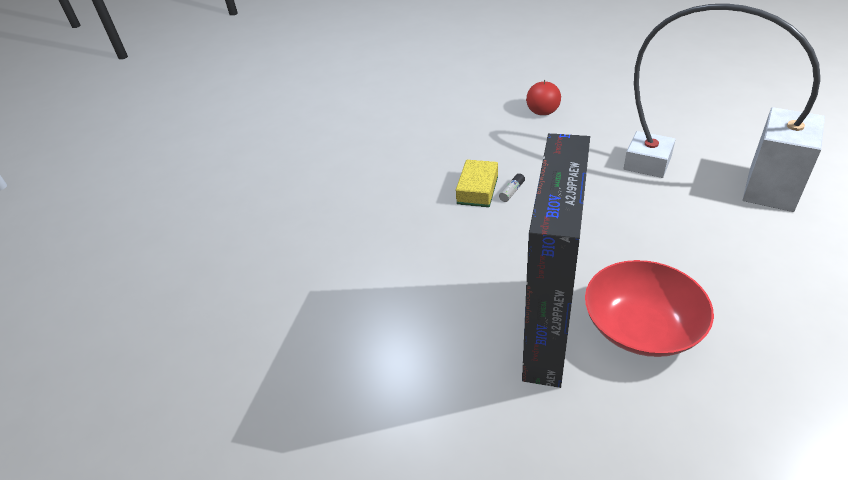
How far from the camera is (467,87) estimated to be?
58.39 inches

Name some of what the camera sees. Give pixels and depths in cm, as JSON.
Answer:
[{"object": "battery", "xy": [512, 187], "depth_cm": 114.8}, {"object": "box", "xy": [553, 257], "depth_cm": 67.6}]

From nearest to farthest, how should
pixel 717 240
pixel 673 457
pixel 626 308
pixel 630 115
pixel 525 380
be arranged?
pixel 673 457
pixel 525 380
pixel 626 308
pixel 717 240
pixel 630 115

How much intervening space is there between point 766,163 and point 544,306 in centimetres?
56.7

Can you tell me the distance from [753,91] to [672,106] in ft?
0.639

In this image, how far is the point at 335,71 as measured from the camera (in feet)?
5.267

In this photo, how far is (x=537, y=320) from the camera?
0.756m

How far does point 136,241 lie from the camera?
3.789 feet

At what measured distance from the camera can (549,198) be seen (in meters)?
0.701

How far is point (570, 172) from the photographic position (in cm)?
73.3

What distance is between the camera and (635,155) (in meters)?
1.156

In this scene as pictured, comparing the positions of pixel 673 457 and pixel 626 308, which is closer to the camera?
pixel 673 457

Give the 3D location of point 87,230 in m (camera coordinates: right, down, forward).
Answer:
(-0.668, -0.019, 1.193)

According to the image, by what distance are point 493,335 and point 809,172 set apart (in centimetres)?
60.1

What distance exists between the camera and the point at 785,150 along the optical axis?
0.998 metres

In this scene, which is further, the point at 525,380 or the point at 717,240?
the point at 717,240

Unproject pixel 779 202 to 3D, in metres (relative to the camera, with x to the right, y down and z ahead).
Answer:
(0.627, -0.066, 1.060)

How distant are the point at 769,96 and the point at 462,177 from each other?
0.747 meters
